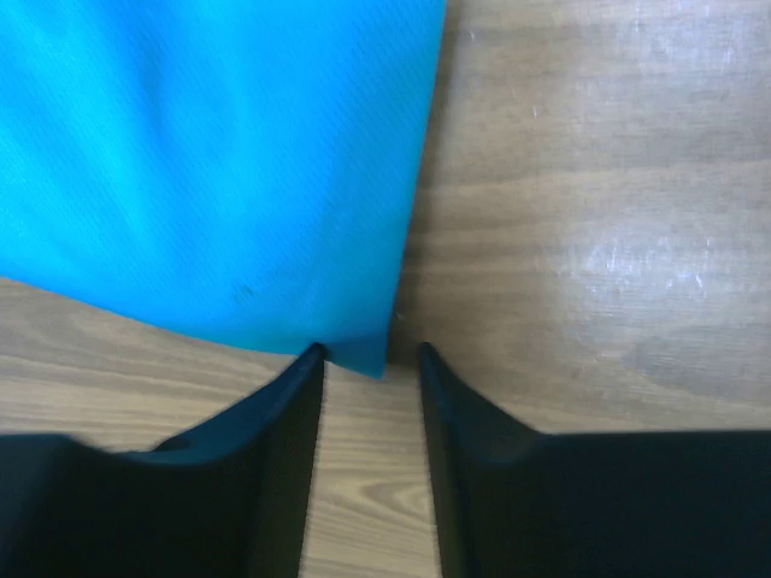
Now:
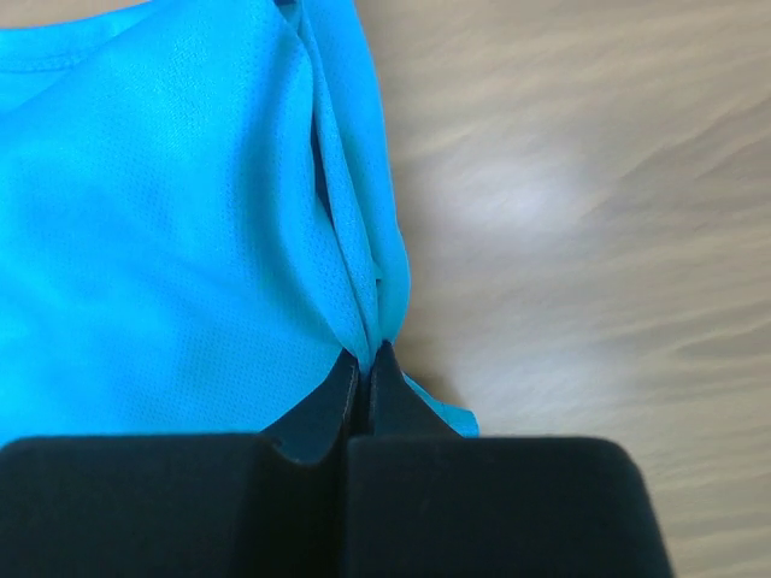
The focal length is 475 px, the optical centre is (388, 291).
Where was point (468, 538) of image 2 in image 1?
on the gripper
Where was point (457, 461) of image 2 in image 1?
on the gripper
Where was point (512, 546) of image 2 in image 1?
on the gripper
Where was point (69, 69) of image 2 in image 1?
out of view
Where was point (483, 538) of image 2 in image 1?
on the gripper
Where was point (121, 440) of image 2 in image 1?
on the gripper
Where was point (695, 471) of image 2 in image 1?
out of view
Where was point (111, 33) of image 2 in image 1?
out of view
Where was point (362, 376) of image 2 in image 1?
on the gripper
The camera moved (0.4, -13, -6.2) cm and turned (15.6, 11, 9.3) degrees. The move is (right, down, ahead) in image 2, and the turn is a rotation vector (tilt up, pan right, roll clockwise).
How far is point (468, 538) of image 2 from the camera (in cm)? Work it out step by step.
In image 1: it moves with the camera, so can't triangulate
Depth ≈ 3.0 cm
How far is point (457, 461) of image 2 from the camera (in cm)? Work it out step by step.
In image 1: it moves with the camera, so can't triangulate
Depth ≈ 3.3 cm
